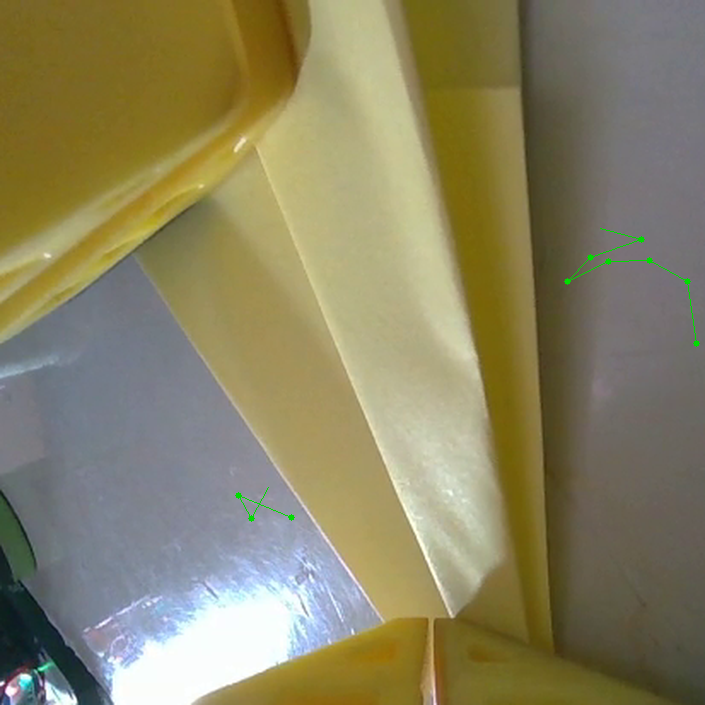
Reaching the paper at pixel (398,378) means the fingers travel 0.00m left, 0.04m up and 0.00m forward.
